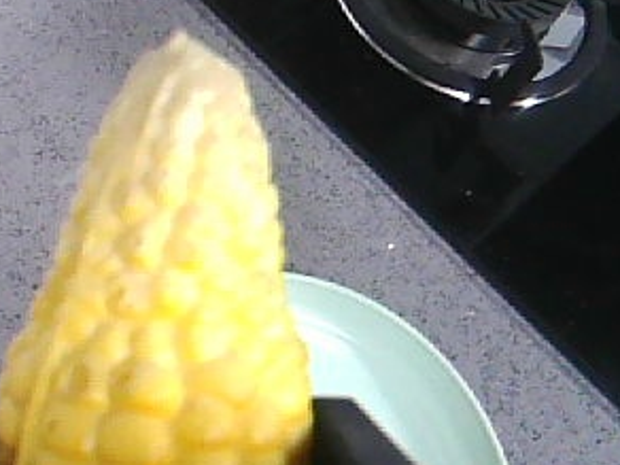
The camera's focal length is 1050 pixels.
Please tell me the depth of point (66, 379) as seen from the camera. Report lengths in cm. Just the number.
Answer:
10.1
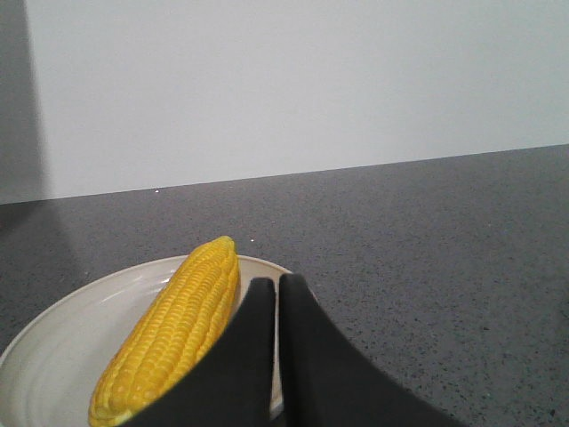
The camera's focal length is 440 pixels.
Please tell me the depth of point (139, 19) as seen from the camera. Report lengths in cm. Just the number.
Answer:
57.7
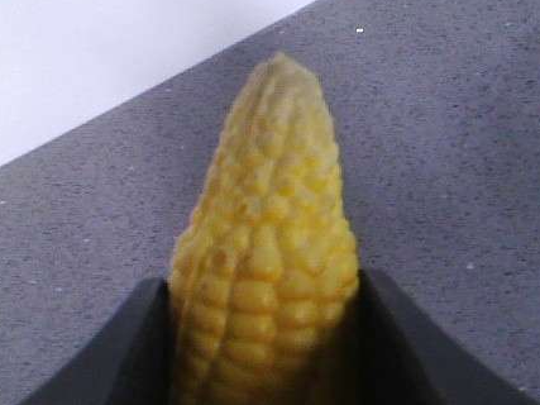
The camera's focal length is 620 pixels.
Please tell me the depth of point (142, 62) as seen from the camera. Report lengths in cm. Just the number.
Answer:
50.9
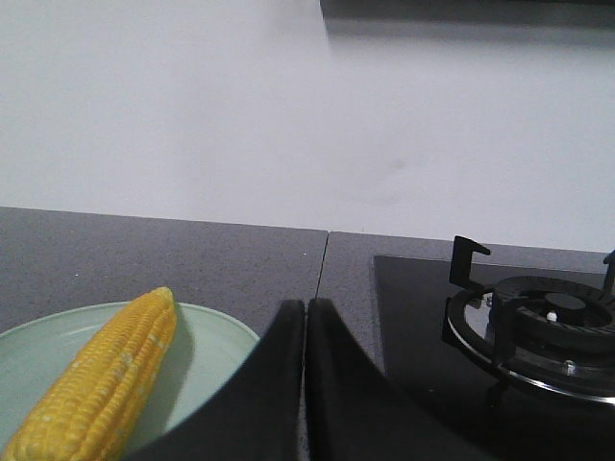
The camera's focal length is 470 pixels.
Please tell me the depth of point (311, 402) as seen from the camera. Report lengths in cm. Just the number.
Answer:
10.0
